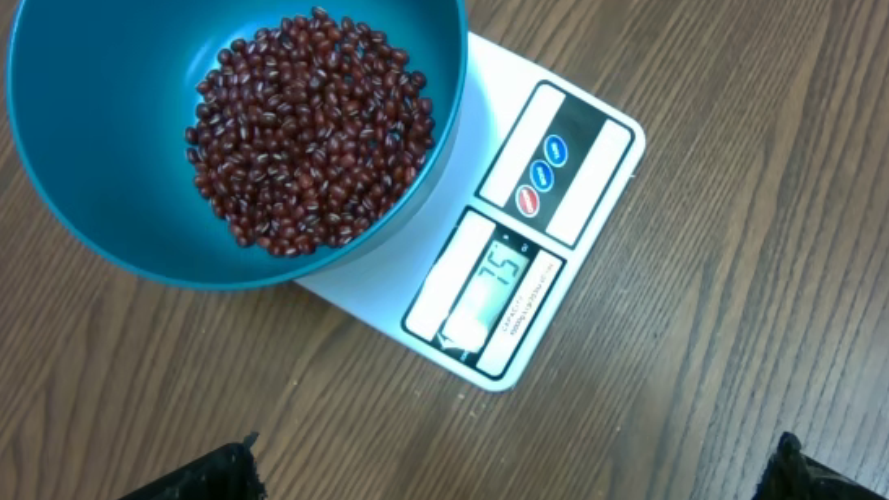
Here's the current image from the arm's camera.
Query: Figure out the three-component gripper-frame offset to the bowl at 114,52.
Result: The fingertips need to go 6.6 inches left, 2.6 inches up and 6.6 inches forward.
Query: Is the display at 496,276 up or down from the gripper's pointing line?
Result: In the tool frame, pointing straight at the display at 496,276 requires the gripper to move down.
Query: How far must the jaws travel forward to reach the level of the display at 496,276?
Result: Looks like 6.4 inches.
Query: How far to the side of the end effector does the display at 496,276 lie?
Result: It comes to 0.4 inches left.
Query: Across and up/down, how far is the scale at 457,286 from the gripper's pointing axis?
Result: To line the gripper up with the scale at 457,286 in its own frame, it should move 1.2 inches left and 1.5 inches down.
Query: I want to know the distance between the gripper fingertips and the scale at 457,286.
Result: About 6.5 inches.
